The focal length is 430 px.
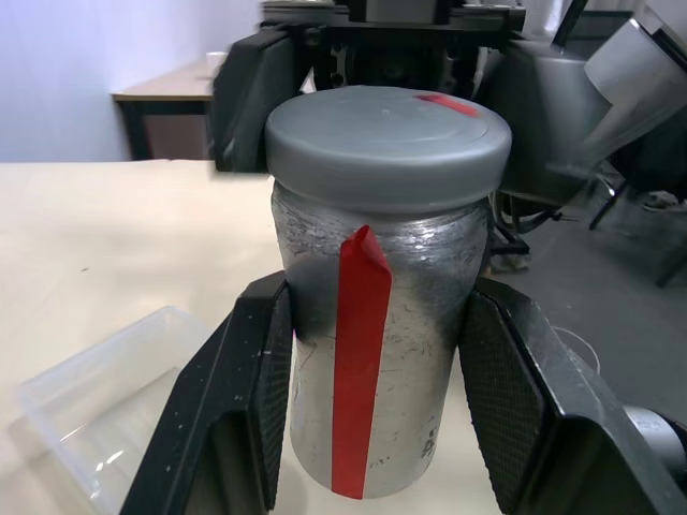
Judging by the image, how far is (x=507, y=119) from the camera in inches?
3.35

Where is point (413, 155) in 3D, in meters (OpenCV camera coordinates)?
(0.011, -0.016, 0.066)

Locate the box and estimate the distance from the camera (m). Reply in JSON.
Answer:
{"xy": [101, 397], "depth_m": 0.286}

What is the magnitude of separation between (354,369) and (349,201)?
0.036 meters

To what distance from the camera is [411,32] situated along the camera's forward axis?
0.119 metres

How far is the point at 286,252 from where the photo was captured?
8.5 centimetres

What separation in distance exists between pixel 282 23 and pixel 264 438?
0.352 feet

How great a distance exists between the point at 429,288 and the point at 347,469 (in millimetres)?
53

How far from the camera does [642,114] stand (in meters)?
0.259

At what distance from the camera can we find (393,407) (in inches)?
3.57

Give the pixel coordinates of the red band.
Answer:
(359, 366)

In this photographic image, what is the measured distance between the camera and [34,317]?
0.358 meters

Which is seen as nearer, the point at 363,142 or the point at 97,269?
the point at 363,142

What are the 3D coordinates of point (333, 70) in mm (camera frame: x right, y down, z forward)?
(-4, -60, 134)

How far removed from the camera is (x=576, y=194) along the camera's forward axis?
65mm

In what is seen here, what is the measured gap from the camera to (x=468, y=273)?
0.082m

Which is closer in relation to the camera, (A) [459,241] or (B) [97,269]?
(A) [459,241]

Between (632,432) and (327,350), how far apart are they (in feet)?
0.171

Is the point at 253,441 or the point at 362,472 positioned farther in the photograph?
the point at 362,472

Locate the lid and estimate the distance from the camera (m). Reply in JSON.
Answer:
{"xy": [385, 135], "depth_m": 0.073}
